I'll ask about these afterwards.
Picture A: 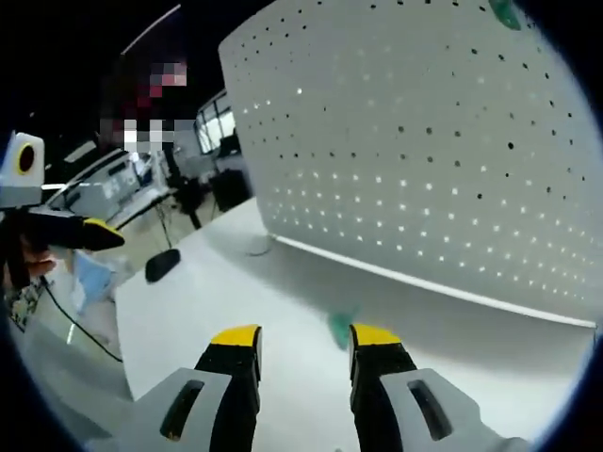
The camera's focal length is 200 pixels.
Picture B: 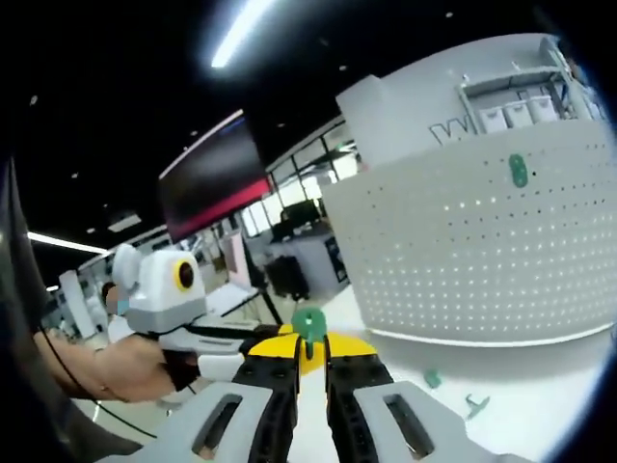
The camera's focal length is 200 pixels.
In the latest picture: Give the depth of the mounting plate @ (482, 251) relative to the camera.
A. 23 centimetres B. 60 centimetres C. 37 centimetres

A

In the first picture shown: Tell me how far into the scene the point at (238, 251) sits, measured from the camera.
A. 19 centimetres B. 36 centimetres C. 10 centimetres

B

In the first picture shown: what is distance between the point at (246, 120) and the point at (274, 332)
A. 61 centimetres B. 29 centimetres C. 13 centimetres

B

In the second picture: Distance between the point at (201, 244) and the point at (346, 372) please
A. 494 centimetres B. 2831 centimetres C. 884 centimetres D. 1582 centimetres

A

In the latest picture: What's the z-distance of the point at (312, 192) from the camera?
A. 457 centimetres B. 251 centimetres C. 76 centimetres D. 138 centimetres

A

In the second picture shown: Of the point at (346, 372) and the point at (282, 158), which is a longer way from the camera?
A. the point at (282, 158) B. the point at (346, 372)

A

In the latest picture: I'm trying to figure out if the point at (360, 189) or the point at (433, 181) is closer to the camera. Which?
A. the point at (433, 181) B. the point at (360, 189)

A

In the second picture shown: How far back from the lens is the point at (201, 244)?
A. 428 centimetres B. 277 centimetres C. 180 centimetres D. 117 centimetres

A

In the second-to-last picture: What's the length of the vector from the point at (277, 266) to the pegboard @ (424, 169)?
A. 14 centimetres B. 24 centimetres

B

